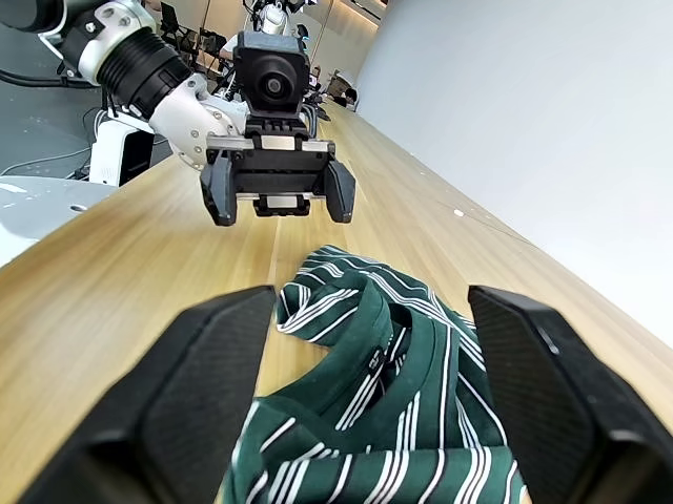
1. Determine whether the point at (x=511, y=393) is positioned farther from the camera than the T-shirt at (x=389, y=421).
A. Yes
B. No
B
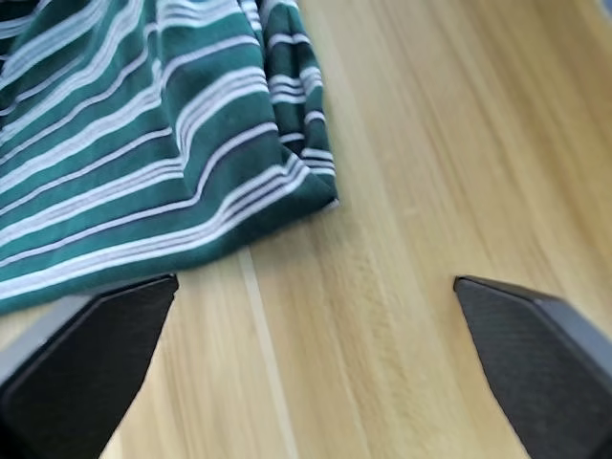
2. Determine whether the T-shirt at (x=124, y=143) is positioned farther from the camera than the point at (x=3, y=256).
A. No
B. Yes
A
